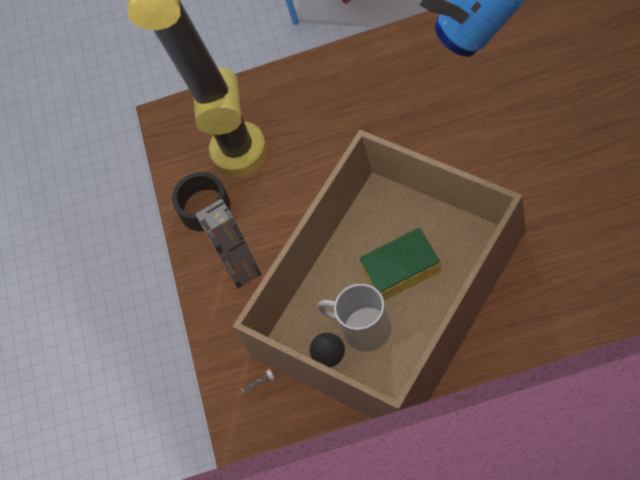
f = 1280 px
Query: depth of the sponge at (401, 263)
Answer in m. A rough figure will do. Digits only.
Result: 2.1
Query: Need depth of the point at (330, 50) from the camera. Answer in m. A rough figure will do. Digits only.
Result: 2.4
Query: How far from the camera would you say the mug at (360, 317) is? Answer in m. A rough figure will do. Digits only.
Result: 2.1
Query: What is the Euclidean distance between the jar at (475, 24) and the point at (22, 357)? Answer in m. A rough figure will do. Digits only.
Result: 1.6
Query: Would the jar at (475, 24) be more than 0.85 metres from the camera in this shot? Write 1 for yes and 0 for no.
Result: 1
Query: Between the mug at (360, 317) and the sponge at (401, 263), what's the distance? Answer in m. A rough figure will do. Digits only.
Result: 0.1
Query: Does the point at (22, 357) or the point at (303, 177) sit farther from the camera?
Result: point at (22, 357)
